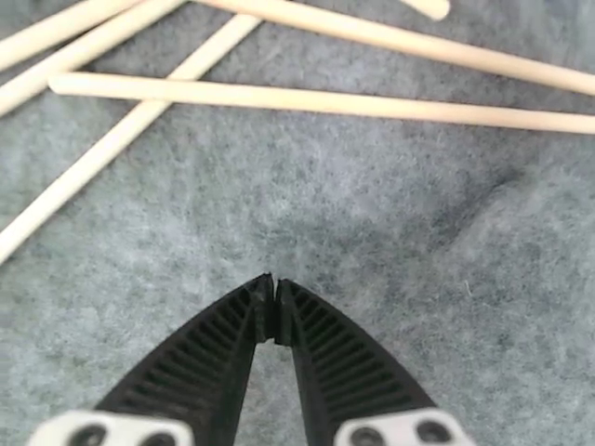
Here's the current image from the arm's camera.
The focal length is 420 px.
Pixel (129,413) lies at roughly 3.0 inches from the camera.
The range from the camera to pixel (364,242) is 5.3 inches.
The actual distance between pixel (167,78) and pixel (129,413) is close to 3.3 inches.
